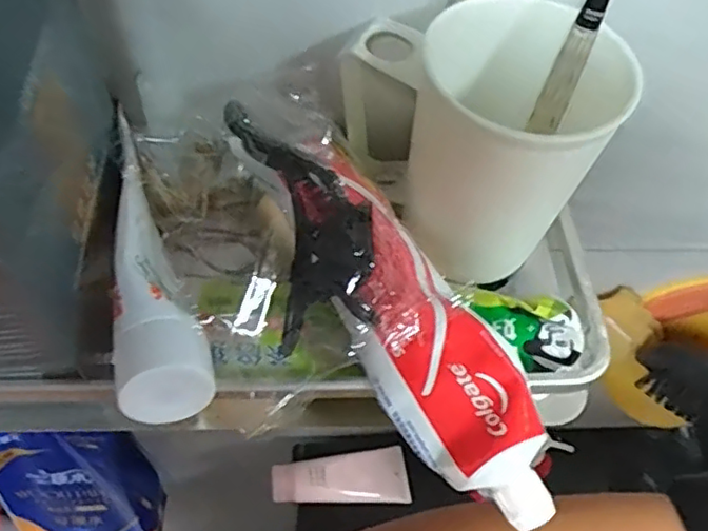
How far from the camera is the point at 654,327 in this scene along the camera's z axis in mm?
470

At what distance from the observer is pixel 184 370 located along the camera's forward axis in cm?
21.3

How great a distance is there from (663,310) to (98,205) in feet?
1.36

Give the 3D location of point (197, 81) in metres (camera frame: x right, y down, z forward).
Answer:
(-0.069, -0.081, 0.276)

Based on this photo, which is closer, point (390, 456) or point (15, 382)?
point (15, 382)

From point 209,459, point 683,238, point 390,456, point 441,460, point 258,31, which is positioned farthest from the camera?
point 209,459

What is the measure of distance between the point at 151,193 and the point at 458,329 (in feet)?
0.43

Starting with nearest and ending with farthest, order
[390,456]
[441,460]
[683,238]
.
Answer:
[441,460], [683,238], [390,456]

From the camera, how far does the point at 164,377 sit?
0.21m

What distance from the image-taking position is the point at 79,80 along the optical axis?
0.25m

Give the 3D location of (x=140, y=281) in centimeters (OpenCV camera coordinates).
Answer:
(-7.7, 0.6, 22.6)

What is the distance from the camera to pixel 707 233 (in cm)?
43.1

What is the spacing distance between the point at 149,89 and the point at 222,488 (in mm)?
816

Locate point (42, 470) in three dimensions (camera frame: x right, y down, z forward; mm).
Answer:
(-354, 233, 706)

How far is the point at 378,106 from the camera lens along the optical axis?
0.32 metres

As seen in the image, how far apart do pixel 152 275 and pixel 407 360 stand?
106mm

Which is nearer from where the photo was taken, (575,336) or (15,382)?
(15,382)

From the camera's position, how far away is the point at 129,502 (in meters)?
0.78

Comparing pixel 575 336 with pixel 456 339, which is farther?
pixel 575 336

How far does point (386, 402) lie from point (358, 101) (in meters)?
0.14

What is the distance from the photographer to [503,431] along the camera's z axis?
0.23 m

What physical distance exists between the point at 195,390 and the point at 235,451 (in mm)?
677

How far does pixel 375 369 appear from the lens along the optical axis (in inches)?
9.43
